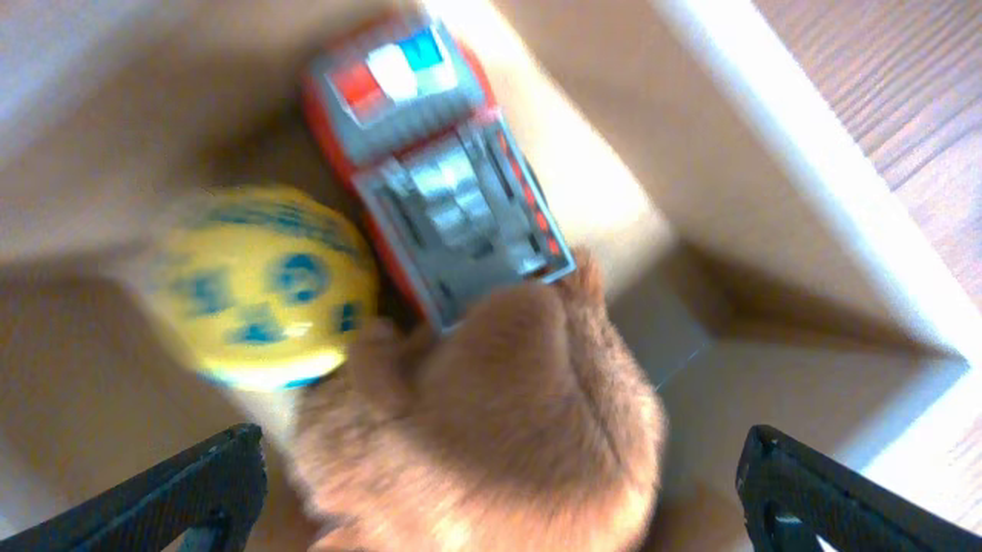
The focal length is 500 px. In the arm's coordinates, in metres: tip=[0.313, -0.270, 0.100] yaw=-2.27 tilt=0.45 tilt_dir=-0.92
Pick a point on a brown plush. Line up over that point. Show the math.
Brown plush: pixel (479, 443)
Where the gripper would land: (478, 408)
Gap right in the picture ≈ 0.001 m
Gap up in the picture ≈ -0.009 m
Picture right, in the arm's axes = (cos(yaw), sin(yaw)) = (cos(-2.27), sin(-2.27)) = (-0.644, -0.765)
Picture up, in the arm's axes = (-sin(yaw), cos(yaw)) = (0.765, -0.644)
Move = gap right * picture right + gap up * picture up = 0.001 * (-0.644, -0.765) + (-0.009) * (0.765, -0.644) = (-0.008, 0.005) m
Goal = tip + move = (0.313, -0.270) + (-0.008, 0.005) = (0.305, -0.265) m
Distance to move = sqrt((-0.008)^2 + 0.005^2) = 0.009 m
Lined up before the move (within 0.02 m)? 0.009 < 0.02, so yes
